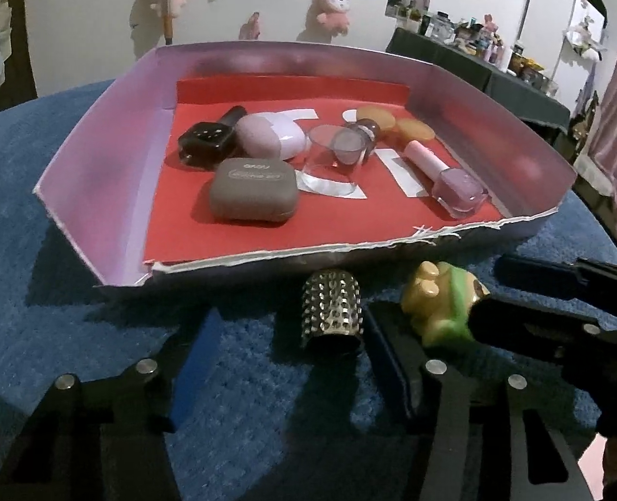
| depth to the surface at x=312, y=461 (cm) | 9.2 |
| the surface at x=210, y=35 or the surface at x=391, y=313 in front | surface at x=391, y=313 |
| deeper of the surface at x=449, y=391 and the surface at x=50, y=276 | surface at x=50, y=276 |
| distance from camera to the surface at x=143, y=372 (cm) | 6.8 |
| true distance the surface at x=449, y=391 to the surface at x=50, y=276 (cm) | 18.8 |
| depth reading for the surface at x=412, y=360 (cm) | 8.0 |
